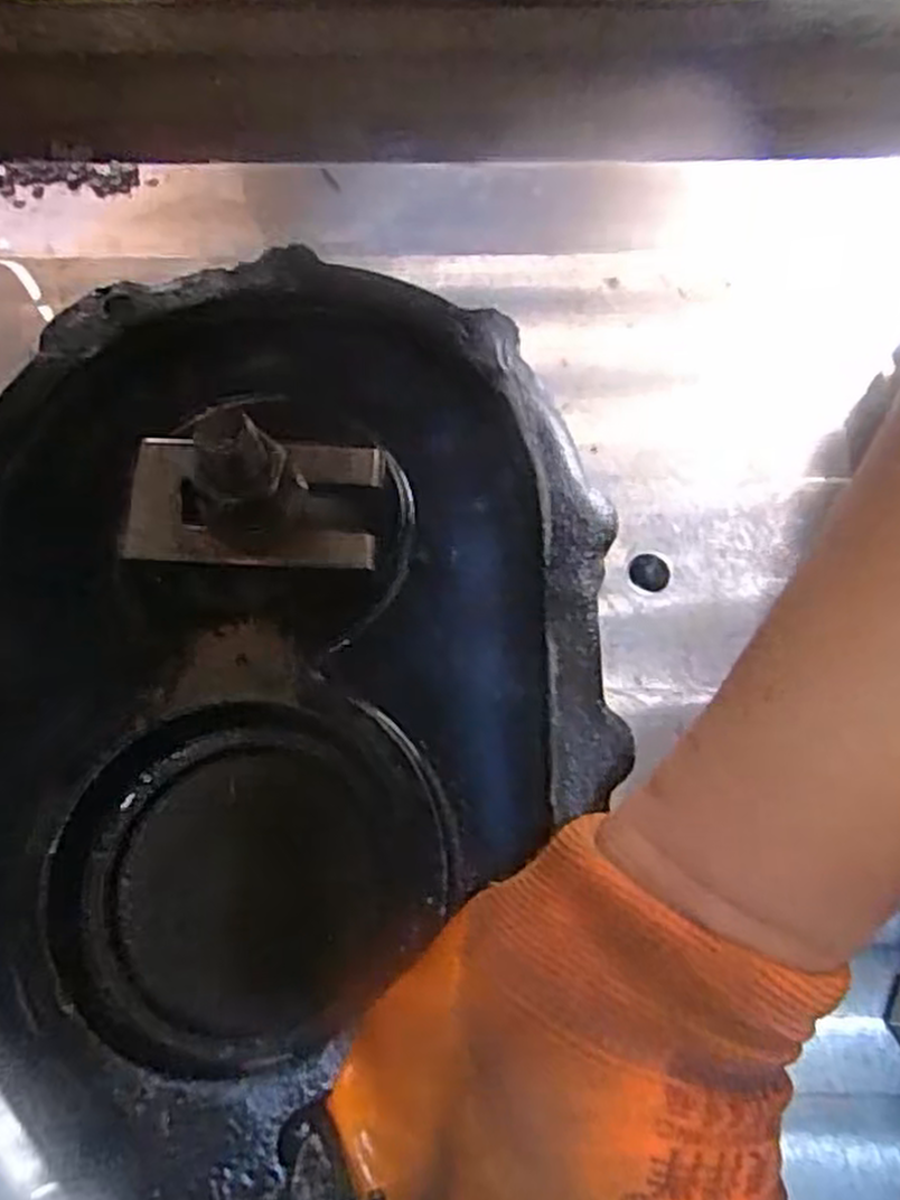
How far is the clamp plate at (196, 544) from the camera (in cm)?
26.1
